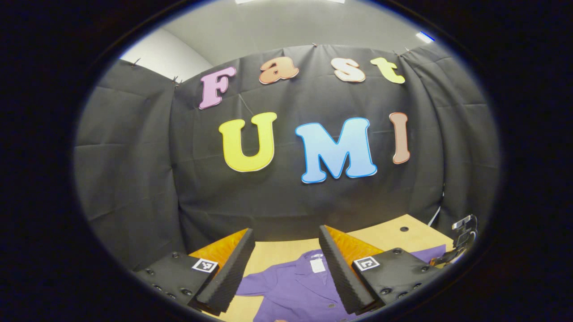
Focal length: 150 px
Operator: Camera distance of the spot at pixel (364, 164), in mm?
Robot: Approximately 705 mm.
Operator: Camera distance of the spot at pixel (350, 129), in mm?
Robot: Approximately 700 mm.
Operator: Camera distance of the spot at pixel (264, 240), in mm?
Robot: Approximately 790 mm.
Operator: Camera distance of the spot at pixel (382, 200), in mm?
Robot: Approximately 732 mm.
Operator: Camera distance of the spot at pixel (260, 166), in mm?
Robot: Approximately 810 mm.
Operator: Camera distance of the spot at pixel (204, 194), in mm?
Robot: Approximately 871 mm.
